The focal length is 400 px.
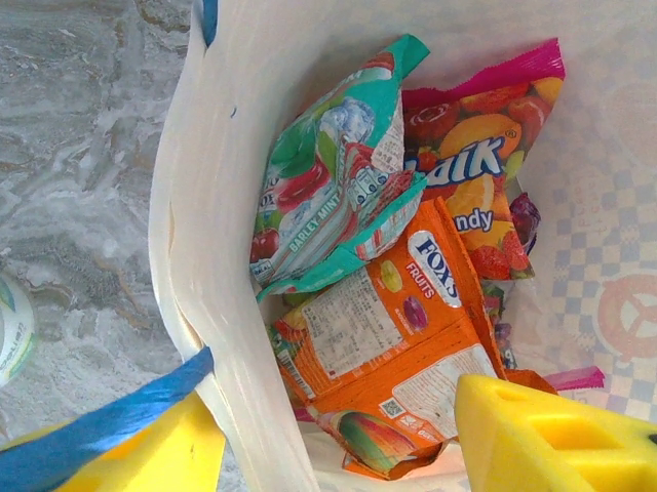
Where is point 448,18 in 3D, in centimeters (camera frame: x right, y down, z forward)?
(6.2, -12.4, 21.6)

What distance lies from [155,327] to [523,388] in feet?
0.995

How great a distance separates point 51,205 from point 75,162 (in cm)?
3.9

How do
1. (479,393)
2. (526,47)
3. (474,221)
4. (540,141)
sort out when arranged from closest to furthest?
(479,393) → (474,221) → (526,47) → (540,141)

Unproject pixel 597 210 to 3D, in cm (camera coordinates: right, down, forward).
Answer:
(18.1, -2.5, 27.3)

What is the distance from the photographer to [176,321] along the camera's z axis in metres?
0.090

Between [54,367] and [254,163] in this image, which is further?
[54,367]

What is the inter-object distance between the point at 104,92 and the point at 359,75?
23.6cm

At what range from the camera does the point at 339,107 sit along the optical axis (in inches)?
7.99

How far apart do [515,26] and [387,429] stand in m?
0.241

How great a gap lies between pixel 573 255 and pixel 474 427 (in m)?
0.254

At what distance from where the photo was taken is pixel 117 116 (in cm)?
33.2

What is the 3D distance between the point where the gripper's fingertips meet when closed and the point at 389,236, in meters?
0.116

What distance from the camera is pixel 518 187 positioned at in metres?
0.328

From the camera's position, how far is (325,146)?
0.206 m

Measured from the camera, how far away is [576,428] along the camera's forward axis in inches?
2.71

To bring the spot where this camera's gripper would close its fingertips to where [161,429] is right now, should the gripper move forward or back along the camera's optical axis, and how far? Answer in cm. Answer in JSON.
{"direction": "back", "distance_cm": 2.5}

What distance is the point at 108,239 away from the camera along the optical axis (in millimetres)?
320

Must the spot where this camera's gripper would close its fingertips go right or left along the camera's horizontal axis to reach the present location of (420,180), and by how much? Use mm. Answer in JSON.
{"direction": "right", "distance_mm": 37}

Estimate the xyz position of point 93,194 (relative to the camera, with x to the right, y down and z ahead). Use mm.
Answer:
(-193, -42, 321)

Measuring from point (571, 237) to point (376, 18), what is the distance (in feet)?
0.667

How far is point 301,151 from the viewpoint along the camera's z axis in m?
0.233

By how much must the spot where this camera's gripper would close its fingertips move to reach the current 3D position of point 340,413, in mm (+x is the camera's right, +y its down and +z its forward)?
(3, 70, 159)

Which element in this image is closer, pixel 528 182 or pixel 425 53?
pixel 425 53

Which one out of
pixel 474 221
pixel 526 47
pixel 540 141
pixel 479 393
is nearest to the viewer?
pixel 479 393

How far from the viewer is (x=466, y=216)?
0.700ft

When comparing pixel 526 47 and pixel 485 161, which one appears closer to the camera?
pixel 485 161
